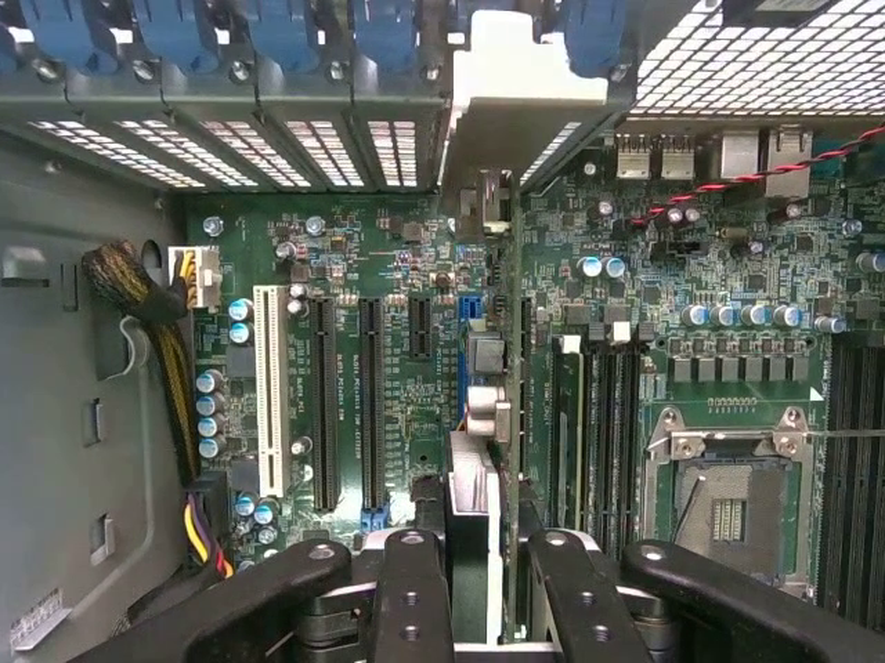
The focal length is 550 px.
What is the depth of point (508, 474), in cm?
12.4
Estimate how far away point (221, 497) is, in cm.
22.4
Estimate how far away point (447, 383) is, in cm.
23.2
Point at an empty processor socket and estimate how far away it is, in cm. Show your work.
Position in the image: (728, 504)
Endpoints: (680, 515), (785, 522)
Size in the image = sqrt((785 - 680)^2 + (522 - 515)^2) = 105 px
Real size ≈ 4.9 cm
Distance = focal length * real size / size in the image = 550 * 4.9 / 105 = 25.7 cm
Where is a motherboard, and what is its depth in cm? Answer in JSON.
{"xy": [719, 276], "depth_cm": 23.2}
